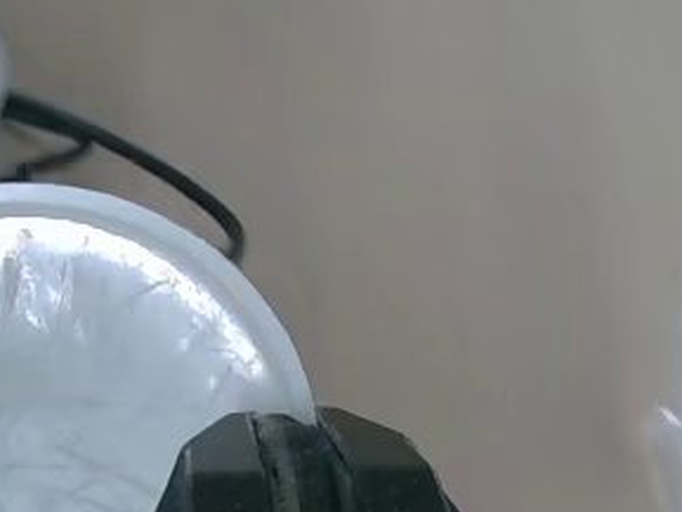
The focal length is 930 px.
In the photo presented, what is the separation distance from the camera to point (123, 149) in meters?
0.321

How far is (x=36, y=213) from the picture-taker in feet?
0.346

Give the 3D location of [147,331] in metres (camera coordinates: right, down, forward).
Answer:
(-0.023, 0.009, 0.107)

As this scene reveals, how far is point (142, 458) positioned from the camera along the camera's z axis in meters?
0.105

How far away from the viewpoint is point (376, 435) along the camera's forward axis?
83 mm

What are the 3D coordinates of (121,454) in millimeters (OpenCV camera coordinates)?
(-26, 23, 105)

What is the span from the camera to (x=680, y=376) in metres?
0.469

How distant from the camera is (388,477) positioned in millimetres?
74

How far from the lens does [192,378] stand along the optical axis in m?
0.107

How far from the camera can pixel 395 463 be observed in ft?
0.251

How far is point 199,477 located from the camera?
72 mm

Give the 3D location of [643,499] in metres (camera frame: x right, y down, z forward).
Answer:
(0.133, 0.109, 0.422)
